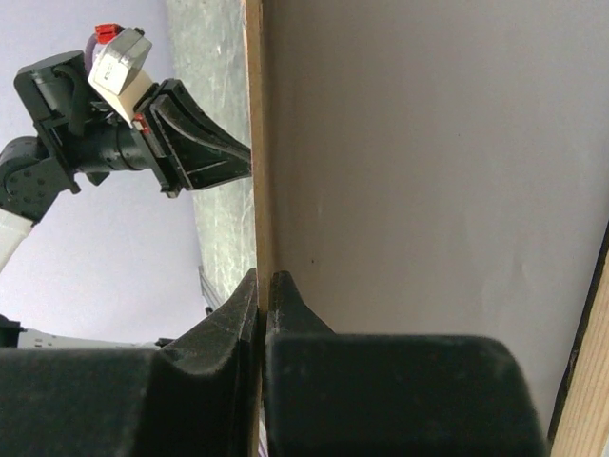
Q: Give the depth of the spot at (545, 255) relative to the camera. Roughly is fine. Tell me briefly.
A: I'd estimate 0.17 metres.
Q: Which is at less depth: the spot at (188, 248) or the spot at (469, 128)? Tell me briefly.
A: The nearer one is the spot at (469, 128).
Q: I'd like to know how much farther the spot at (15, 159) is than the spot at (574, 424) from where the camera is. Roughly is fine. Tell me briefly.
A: 0.23 metres.
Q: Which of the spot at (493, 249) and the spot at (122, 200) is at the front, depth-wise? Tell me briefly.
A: The spot at (493, 249) is closer.
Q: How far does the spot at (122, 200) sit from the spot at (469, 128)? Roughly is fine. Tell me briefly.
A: 0.76 metres
